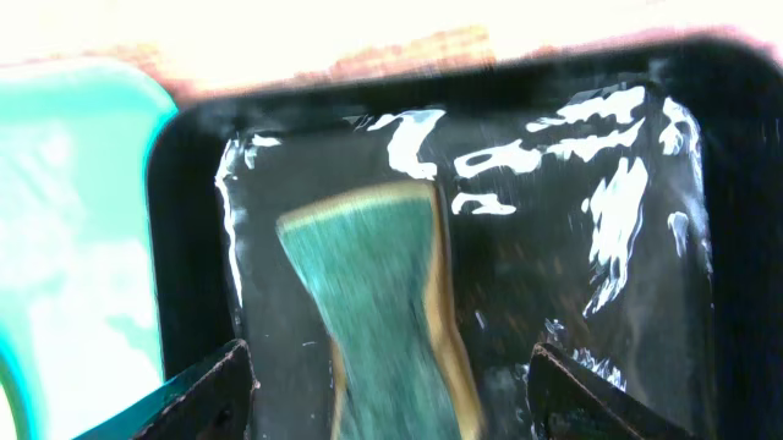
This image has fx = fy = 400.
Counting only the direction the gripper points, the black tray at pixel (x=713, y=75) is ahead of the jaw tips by 5 cm.
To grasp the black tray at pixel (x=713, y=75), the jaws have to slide right.
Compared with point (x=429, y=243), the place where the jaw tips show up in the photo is lower.
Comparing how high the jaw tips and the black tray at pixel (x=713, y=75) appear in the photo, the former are lower.
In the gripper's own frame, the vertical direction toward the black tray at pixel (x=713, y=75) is up.
